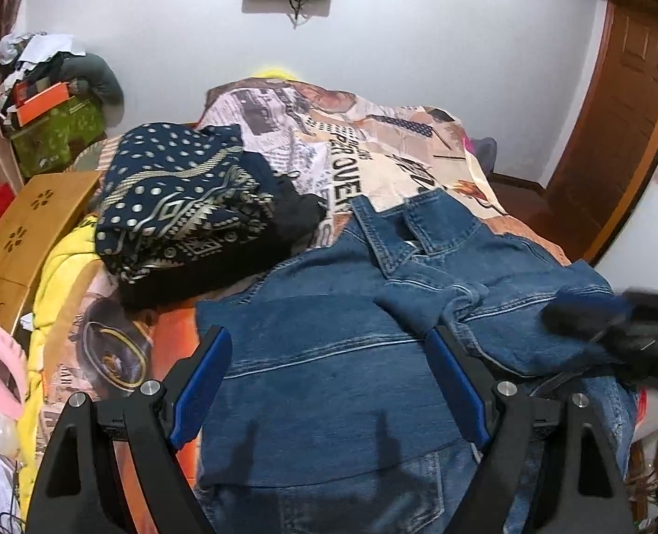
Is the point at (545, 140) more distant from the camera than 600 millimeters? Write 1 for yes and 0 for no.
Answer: 1
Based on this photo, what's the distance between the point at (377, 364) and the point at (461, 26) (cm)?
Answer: 168.9 centimeters
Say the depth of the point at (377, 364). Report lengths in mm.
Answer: 222 millimeters
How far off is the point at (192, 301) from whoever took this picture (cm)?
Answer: 31.9 centimeters
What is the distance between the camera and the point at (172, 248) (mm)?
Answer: 263 millimeters
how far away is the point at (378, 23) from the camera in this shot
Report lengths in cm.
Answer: 100.2 centimeters
